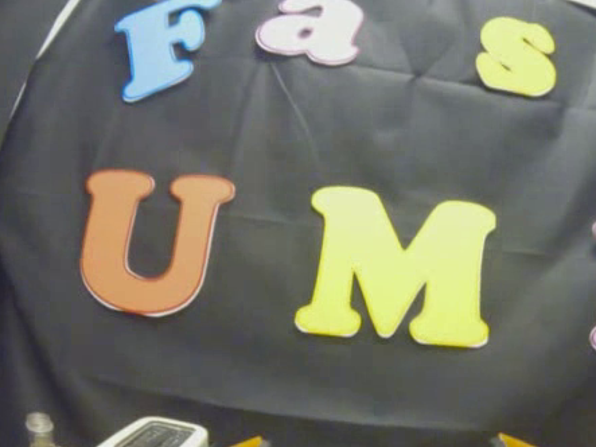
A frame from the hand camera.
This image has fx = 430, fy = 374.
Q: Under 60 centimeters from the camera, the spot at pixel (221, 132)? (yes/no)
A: No.
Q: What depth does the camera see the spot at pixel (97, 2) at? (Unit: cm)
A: 98.0
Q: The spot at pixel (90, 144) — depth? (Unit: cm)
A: 86.3
